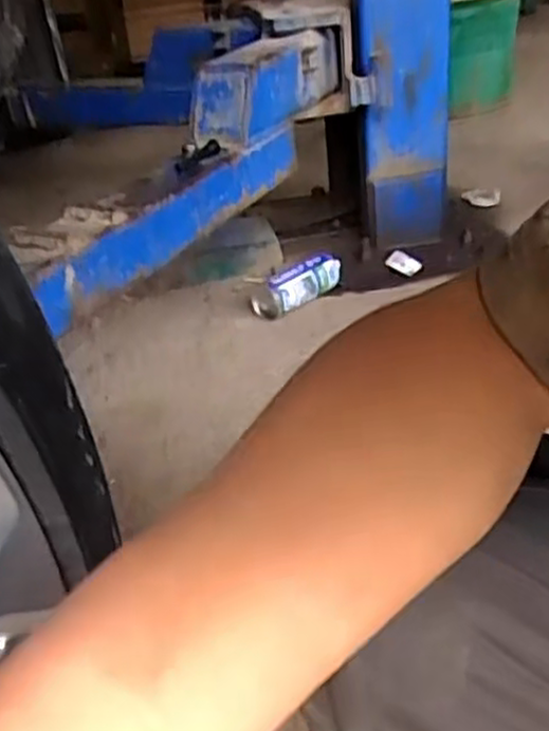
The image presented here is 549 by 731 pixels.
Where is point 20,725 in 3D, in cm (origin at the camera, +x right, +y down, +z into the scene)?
(-4.5, 6.3, 13.1)

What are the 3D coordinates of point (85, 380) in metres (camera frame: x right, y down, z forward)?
(-0.284, 0.029, 1.193)

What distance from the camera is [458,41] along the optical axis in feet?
8.780

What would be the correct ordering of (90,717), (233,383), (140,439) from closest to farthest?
(90,717) → (140,439) → (233,383)

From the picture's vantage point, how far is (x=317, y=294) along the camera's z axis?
1423 millimetres

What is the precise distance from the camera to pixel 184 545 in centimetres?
18.3

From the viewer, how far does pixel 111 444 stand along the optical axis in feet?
3.318

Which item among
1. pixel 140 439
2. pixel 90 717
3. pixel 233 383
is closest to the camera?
pixel 90 717

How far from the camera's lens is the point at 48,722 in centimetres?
13.2

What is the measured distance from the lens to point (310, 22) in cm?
146.5

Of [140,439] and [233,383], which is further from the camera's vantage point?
[233,383]

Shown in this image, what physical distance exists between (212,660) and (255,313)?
4.123 feet

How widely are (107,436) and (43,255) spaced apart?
0.261 m

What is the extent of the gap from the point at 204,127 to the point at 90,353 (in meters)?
0.401

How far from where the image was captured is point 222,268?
1.624m

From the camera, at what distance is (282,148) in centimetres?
131.0

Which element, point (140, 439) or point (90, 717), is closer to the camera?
point (90, 717)

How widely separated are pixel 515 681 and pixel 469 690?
1.6 centimetres

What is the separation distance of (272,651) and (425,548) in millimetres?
65

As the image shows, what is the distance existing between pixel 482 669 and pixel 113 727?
146mm

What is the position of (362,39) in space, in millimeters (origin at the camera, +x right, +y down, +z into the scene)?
(154, -545, 1398)

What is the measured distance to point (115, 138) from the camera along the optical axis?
2.725 m
